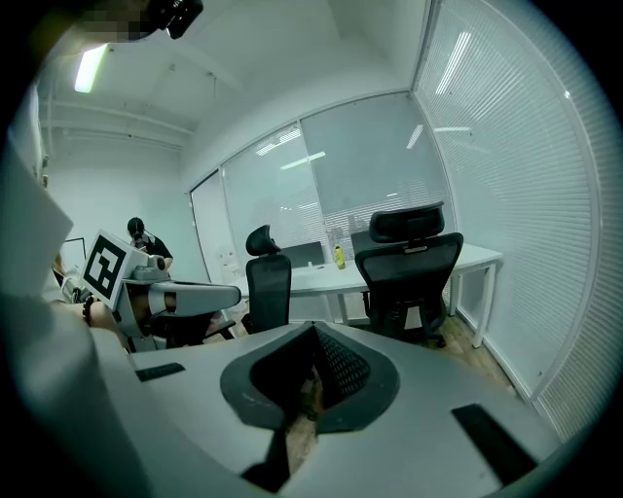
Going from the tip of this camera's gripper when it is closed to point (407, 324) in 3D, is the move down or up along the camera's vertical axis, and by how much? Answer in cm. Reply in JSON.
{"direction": "down", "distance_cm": 38.0}

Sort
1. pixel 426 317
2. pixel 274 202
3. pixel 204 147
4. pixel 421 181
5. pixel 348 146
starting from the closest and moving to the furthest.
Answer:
pixel 426 317 < pixel 421 181 < pixel 348 146 < pixel 274 202 < pixel 204 147

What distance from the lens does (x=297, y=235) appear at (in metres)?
1.539

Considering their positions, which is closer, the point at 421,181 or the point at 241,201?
the point at 421,181

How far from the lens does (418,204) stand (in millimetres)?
1143

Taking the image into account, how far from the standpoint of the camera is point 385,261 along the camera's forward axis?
2.000 feet

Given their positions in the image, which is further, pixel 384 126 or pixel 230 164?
pixel 230 164

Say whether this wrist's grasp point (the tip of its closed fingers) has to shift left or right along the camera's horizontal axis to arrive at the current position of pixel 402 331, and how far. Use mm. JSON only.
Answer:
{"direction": "right", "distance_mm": 517}

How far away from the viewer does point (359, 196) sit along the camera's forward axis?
51.07 inches

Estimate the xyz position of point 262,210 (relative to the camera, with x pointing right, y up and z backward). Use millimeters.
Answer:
(-598, 441, -1637)

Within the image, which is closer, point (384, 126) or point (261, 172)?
point (384, 126)

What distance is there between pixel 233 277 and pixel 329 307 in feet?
5.579

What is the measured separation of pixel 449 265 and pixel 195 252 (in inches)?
121.01

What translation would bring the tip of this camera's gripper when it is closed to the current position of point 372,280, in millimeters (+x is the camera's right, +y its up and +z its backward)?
(306, -112, -605)

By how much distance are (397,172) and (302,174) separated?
36.61 inches

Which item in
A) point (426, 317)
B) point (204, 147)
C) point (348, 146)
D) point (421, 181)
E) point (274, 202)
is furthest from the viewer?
point (204, 147)

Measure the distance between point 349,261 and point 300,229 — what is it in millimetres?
600

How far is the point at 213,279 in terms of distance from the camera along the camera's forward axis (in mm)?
2206

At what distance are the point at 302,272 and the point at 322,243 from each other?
1.176 ft

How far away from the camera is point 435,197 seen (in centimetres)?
107.9

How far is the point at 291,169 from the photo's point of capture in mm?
1456

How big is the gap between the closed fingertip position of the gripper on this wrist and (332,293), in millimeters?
833

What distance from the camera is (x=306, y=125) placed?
1.334 m

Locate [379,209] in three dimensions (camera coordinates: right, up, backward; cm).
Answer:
(60.0, 35.5, -126.0)

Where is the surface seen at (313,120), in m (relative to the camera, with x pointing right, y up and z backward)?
(0.004, 1.393, -1.299)

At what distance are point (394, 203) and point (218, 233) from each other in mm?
2324

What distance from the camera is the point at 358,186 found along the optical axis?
128.3 centimetres
